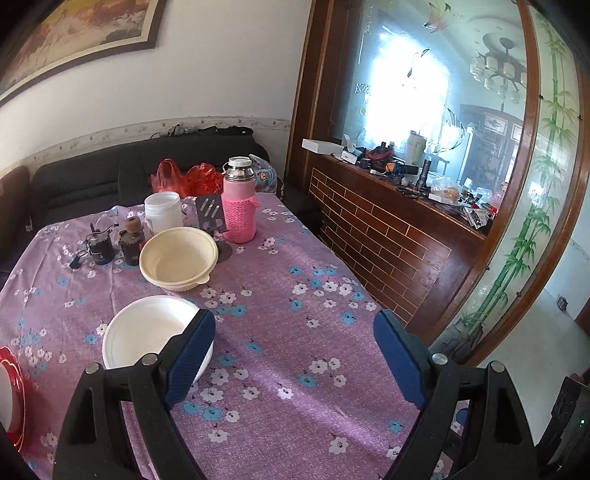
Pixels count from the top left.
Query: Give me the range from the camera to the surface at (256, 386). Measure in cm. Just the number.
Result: 24.9
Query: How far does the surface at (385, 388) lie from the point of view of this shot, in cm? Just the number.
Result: 25.9
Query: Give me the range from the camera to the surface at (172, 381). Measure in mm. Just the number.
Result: 61
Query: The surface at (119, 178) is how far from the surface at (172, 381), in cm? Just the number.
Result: 152.5
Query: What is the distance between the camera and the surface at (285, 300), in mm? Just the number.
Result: 386
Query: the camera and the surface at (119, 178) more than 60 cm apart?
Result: yes
